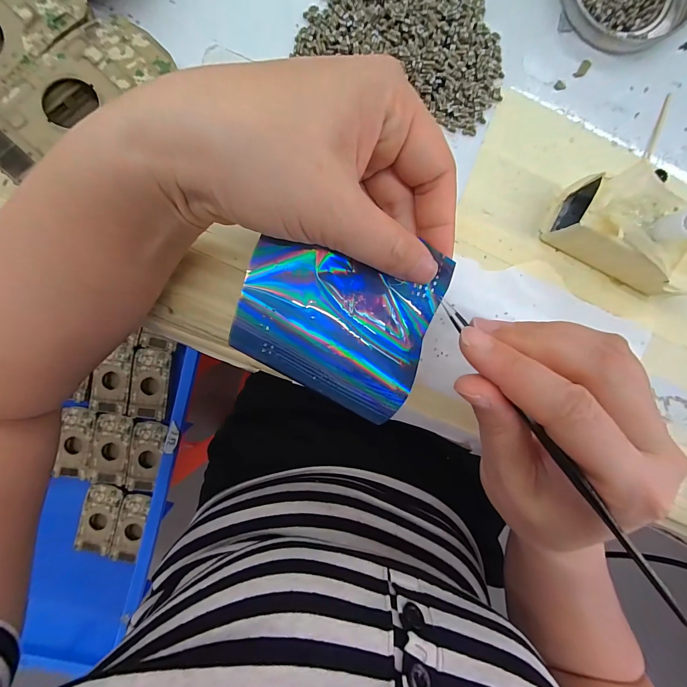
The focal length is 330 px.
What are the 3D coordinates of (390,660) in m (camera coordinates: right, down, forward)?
(0.023, 0.153, 0.159)

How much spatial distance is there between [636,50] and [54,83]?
12.29 inches

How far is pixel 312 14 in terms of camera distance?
182 millimetres

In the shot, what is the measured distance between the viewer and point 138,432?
46.3 centimetres

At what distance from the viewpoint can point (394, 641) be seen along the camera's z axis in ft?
0.54

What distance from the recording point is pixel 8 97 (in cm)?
15.2

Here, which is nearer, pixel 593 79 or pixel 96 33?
pixel 96 33

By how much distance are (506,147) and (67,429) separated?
1.976ft

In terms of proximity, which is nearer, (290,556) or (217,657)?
(217,657)

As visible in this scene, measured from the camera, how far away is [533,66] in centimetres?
19.2

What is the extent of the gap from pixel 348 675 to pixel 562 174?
0.28 m

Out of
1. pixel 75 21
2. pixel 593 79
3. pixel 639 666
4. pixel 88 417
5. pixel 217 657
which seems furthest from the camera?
pixel 88 417

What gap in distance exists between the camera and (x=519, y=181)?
0.20 metres

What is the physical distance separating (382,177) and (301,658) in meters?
0.21

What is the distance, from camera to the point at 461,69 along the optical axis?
18.2cm

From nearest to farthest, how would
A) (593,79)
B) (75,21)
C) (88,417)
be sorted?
(75,21), (593,79), (88,417)

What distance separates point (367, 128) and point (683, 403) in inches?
9.89

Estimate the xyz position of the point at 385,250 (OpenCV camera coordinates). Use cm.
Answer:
(1.6, -3.6, 12.7)

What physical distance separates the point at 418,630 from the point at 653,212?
0.24m

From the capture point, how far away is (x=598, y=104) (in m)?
0.20

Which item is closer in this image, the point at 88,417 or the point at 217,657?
the point at 217,657

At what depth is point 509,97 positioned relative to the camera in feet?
0.63

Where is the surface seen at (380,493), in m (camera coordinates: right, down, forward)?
(0.033, 0.134, 0.293)
